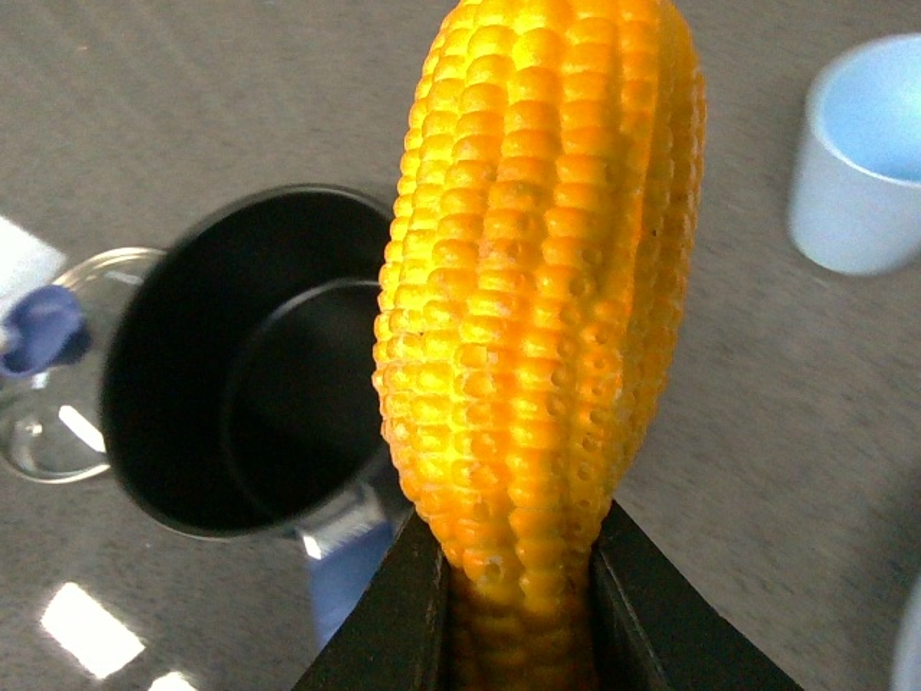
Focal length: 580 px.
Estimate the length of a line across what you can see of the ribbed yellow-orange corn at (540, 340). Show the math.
True size: about 4.4 cm
Edge pixels: (380, 315), (670, 361)
Apparent size = sqrt((670 - 380)^2 + (361 - 315)^2) = 294 px
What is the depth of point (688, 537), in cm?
26.0
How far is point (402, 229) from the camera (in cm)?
8.8
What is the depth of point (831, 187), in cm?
24.7
